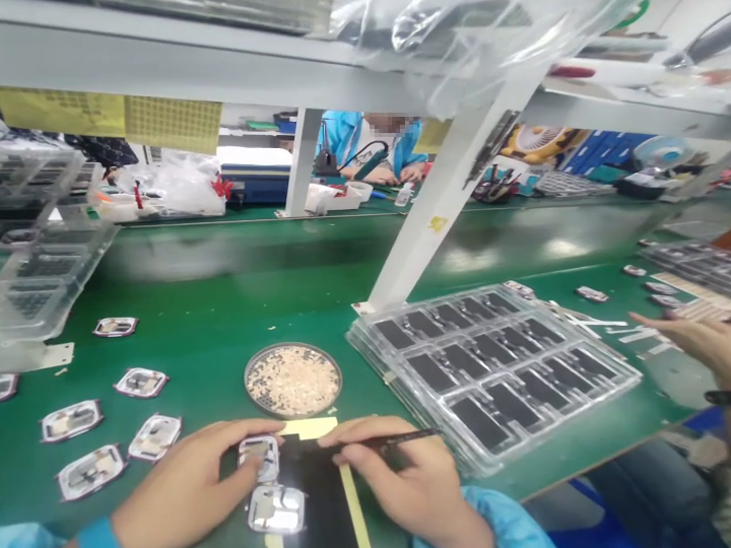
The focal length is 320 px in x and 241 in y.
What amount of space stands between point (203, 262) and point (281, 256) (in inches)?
6.32

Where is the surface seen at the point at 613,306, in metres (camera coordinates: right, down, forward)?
(0.471, 0.082, 0.740)

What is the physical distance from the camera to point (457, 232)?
131.6cm

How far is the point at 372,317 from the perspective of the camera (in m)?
0.451

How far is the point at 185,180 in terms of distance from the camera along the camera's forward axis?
1.918 ft

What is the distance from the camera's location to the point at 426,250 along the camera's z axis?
1.437 feet

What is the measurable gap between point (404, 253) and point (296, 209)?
1.420 feet

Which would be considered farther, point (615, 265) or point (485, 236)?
point (485, 236)

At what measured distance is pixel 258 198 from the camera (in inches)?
31.22

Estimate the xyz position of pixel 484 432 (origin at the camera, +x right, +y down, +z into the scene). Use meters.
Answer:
(0.119, 0.220, 0.376)

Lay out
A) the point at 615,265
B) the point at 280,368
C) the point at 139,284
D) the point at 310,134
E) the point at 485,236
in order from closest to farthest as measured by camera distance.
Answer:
1. the point at 280,368
2. the point at 139,284
3. the point at 310,134
4. the point at 615,265
5. the point at 485,236

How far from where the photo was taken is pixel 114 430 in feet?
0.942

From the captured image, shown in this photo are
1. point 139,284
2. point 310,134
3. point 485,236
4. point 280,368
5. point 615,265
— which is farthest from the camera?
point 485,236

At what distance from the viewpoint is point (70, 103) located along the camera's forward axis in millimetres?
402

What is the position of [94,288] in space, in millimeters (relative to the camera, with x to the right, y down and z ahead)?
(-443, 32, 441)

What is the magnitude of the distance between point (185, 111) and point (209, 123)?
45 mm

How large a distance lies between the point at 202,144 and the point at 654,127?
0.698 meters

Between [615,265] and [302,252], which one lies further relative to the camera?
[615,265]

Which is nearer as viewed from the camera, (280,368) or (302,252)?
(280,368)

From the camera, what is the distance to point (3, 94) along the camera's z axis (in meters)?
0.348

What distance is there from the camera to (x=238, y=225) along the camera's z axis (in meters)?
0.759

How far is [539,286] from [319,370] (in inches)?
21.92

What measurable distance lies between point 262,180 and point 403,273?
1.769 ft
